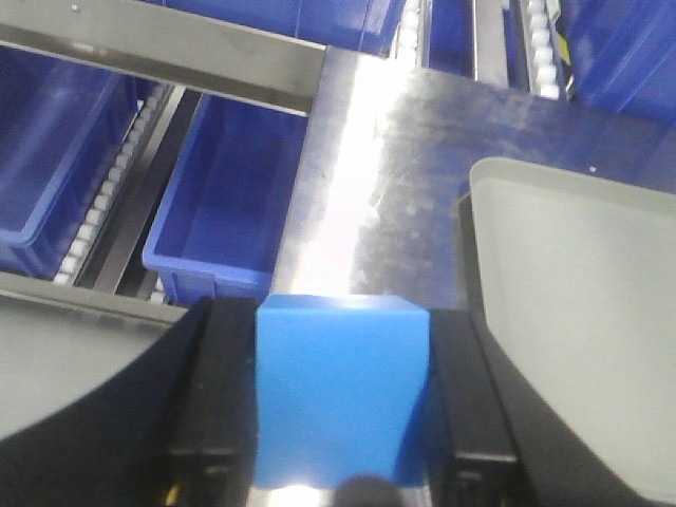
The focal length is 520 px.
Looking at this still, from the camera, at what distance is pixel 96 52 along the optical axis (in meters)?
0.597

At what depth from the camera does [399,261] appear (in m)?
0.358

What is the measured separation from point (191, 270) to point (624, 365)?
62.3 cm

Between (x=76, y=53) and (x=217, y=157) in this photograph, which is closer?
(x=76, y=53)

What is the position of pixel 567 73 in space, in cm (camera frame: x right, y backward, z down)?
(28.0, -61.1, -17.9)

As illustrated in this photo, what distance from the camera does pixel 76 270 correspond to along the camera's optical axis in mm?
982

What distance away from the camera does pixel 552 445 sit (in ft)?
0.239

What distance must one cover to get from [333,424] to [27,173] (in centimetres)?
111.6

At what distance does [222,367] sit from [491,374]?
0.046 meters

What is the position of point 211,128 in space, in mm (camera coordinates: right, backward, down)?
(-234, -1081, -205)

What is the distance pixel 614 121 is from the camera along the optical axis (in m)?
0.530

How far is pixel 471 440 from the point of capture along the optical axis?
0.075 m

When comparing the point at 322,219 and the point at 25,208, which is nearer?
the point at 322,219

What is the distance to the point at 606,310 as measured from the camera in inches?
14.00

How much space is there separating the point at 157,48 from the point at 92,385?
0.770m

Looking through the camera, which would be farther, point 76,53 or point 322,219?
point 76,53

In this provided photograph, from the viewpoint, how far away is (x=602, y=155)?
0.489 meters
